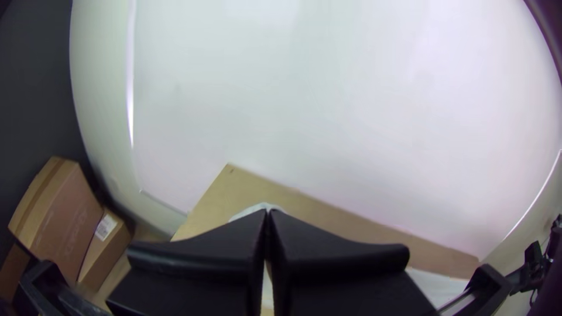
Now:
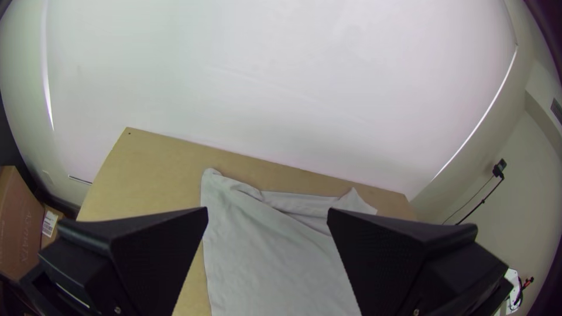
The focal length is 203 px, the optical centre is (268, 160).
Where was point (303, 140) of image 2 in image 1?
[410, 202]
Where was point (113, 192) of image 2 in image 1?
hidden
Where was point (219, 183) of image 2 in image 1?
hidden
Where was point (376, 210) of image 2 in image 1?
[455, 274]
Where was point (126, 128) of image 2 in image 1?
[228, 164]
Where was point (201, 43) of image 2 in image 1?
[334, 88]
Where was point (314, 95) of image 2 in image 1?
[430, 158]
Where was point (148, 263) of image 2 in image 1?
on the gripper
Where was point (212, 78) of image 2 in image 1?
[340, 129]
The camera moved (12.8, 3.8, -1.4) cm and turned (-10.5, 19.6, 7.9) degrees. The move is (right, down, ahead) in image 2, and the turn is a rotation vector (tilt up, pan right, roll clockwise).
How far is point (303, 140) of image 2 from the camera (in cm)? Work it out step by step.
Same point in image 1: (410, 202)
Lens distortion: too large to triangulate
Depth by eye: about 60.8 cm
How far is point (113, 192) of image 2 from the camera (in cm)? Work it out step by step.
Same point in image 1: hidden, so can't triangulate
Depth by eye: about 34.9 cm
